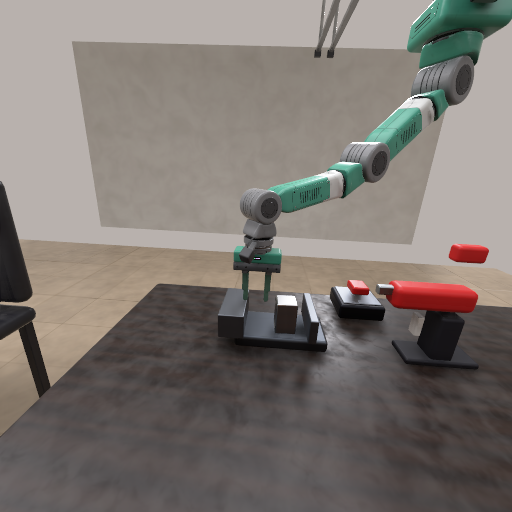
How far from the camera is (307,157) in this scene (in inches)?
168.68

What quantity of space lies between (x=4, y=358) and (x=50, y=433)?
1722mm

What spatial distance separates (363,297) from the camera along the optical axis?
754mm

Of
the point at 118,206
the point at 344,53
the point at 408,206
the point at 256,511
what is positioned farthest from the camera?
the point at 118,206

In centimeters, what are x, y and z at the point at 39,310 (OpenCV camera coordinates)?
(-178.1, 44.8, 204.2)

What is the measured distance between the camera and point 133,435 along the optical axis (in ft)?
1.27

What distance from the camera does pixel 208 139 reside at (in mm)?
4291

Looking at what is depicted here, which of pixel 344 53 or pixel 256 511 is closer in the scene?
pixel 256 511

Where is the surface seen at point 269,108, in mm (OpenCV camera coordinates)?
(222, -2427, 4085)

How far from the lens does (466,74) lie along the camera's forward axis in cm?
68.5

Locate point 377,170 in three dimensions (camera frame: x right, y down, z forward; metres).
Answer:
(0.318, -0.224, 0.650)

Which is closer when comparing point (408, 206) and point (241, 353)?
point (241, 353)

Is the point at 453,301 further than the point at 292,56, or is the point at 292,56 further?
the point at 292,56

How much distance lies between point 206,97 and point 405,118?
4.27 meters

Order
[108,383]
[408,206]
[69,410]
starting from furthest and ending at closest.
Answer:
1. [408,206]
2. [108,383]
3. [69,410]

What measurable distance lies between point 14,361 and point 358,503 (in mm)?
2023

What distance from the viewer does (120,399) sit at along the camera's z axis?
444 mm

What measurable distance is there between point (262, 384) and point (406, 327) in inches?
18.32

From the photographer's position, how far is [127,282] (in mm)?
2606

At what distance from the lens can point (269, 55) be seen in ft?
12.65

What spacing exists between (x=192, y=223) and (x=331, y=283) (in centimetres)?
301.2

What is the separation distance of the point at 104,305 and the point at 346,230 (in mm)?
4005

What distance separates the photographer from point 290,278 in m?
2.90
